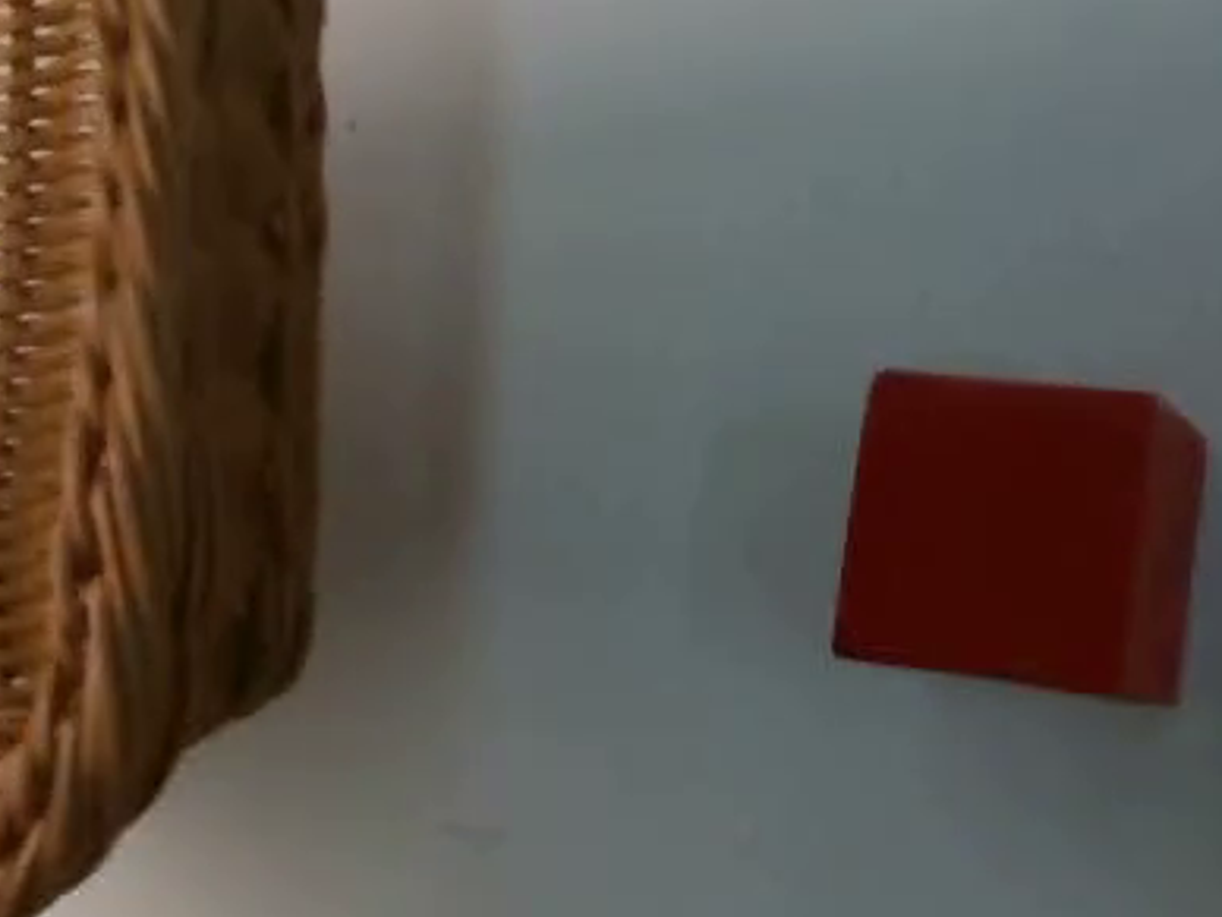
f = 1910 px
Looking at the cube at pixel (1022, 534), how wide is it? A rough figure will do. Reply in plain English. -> 6cm wide.
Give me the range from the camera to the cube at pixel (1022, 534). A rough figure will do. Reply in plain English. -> Approximately 32cm.
